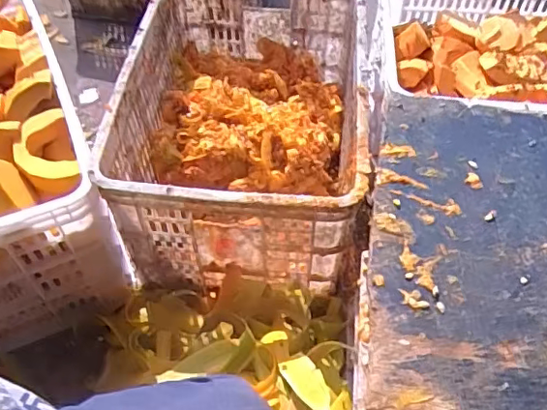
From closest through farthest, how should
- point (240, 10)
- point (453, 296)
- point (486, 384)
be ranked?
1. point (486, 384)
2. point (453, 296)
3. point (240, 10)

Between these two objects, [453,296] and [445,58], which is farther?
[445,58]

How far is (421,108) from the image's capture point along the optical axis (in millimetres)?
769

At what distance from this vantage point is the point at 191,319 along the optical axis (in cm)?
86.9

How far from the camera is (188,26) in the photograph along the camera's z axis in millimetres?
1128

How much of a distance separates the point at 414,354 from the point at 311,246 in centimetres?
25.1

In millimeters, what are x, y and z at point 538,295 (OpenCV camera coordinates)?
(291, 99, 596)

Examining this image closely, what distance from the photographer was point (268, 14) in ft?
3.593

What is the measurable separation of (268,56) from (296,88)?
0.095 m

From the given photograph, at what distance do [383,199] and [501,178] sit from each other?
158 mm

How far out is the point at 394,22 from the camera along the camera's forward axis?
1.126m

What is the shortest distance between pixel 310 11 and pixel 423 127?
0.459 m

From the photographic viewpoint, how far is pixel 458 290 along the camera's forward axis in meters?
0.601

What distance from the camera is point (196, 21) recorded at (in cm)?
111.8

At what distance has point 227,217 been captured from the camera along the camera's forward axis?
0.725 m

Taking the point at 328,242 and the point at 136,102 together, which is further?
the point at 136,102

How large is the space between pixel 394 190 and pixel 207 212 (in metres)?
0.243

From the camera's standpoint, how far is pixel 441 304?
0.589 m

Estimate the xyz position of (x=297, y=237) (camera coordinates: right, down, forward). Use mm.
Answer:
(34, 45, 757)

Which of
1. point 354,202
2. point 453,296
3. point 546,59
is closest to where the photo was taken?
point 453,296

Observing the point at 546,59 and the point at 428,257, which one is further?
the point at 546,59

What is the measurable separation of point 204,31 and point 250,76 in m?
0.144

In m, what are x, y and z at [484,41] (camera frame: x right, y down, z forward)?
(0.399, -0.310, 1.022)
